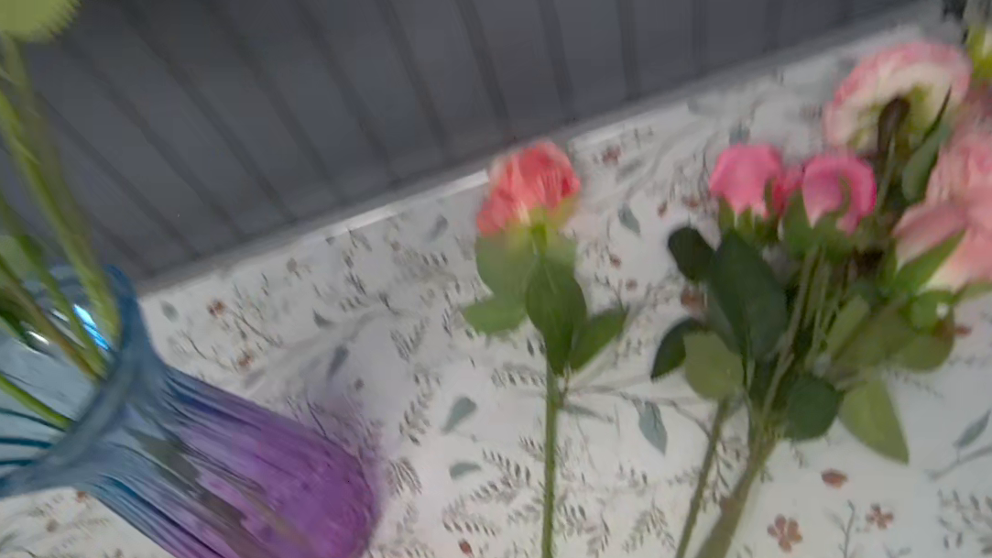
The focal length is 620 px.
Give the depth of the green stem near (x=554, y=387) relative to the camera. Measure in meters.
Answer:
0.412
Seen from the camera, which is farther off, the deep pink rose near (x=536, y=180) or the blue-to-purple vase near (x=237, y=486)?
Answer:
deep pink rose
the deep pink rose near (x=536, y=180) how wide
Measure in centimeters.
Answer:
6.7
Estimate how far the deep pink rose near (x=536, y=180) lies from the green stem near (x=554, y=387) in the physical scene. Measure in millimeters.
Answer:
143
